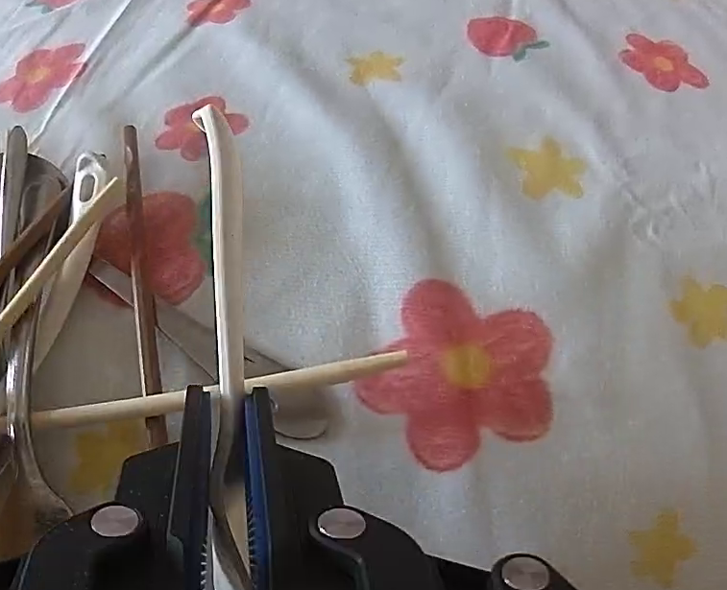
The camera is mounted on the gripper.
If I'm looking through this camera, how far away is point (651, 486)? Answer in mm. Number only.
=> 141
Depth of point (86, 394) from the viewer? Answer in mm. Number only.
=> 158
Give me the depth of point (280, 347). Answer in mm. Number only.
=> 166
